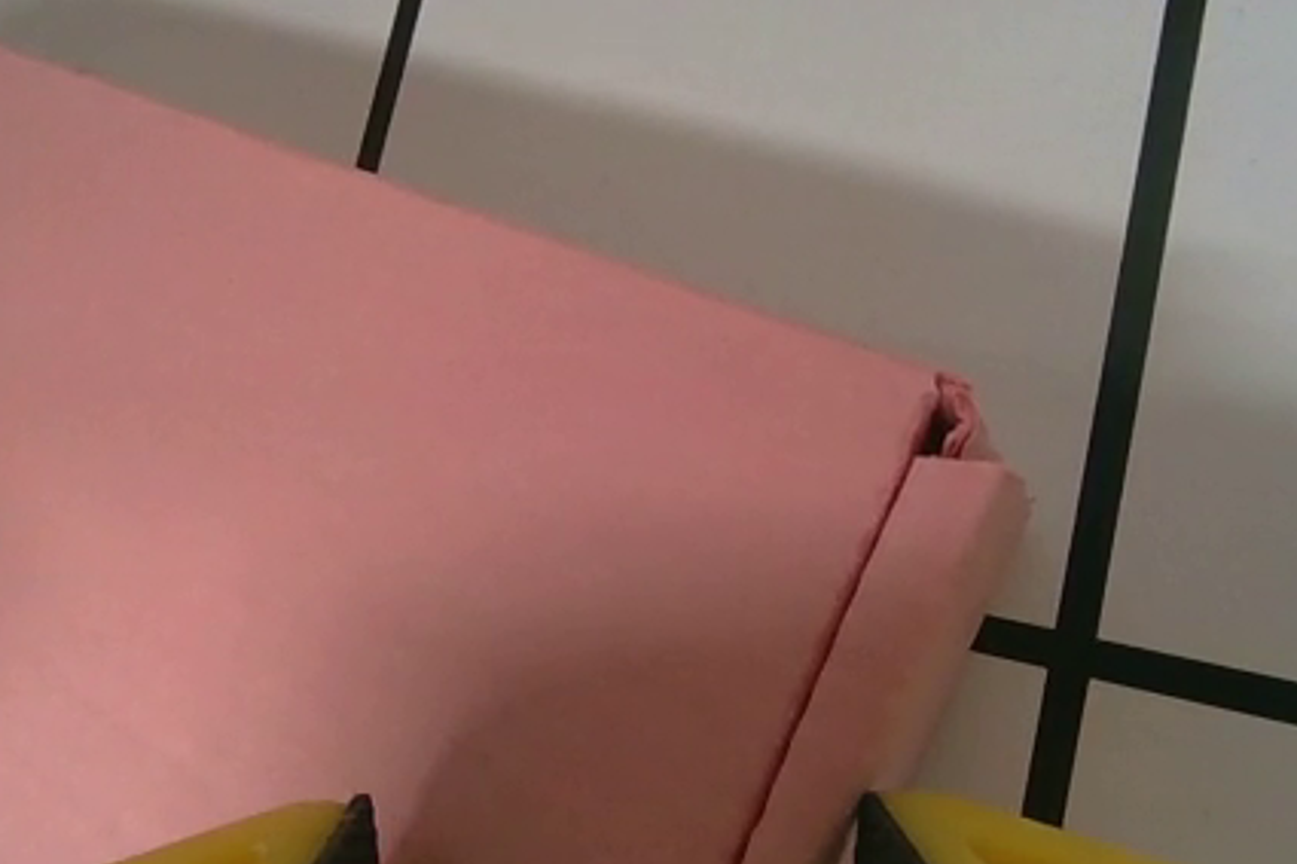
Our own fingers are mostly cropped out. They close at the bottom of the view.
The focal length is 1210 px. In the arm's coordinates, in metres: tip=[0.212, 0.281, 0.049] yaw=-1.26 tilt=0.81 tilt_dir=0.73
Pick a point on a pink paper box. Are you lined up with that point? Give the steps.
Pink paper box: pixel (260, 477)
Where the gripper would land, going straight down: (614, 860)
Offset right in the picture: about -0.032 m
Offset up in the picture: about 0.032 m
Picture right, in the arm's axes = (cos(yaw), sin(yaw)) = (cos(-1.26), sin(-1.26)) = (0.306, -0.952)
Picture up, in the arm's axes = (-sin(yaw), cos(yaw)) = (0.952, 0.306)
Move = offset right * picture right + offset up * picture up = -0.032 * (0.306, -0.952) + 0.032 * (0.952, 0.306) = (0.021, 0.040) m
New position = tip + move = (0.212, 0.281) + (0.021, 0.040) = (0.233, 0.321) m
Length of the move = sqrt(0.021^2 + 0.040^2) = 0.045 m
Lined up (within 0.02 m)? 0.045 >= 0.02, so no
